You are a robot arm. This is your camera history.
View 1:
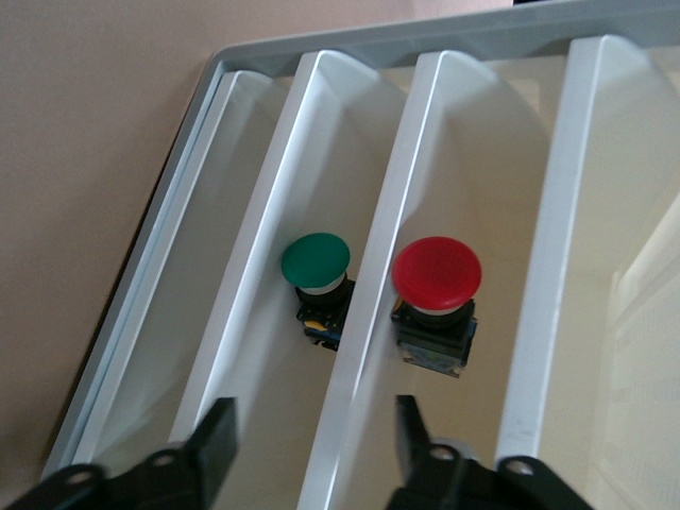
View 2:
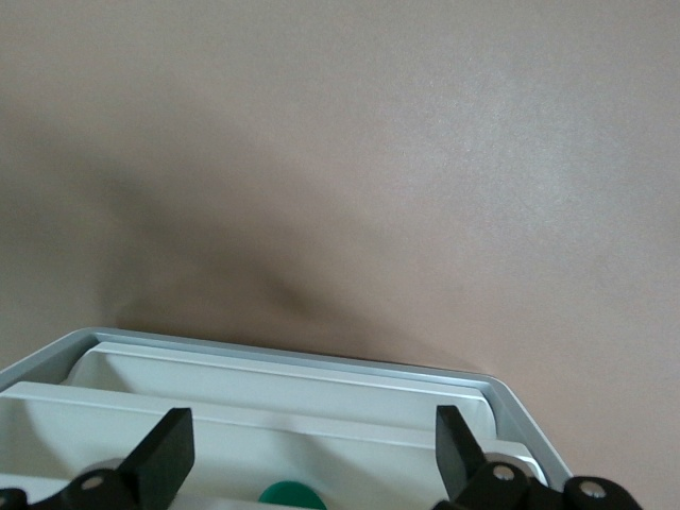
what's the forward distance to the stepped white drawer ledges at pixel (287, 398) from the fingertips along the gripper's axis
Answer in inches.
3.6in.
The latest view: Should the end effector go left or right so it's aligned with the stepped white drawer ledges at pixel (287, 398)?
Left.
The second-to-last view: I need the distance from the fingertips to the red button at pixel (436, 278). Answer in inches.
3.0in.
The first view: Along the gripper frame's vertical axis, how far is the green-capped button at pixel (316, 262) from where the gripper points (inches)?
2.1in up.
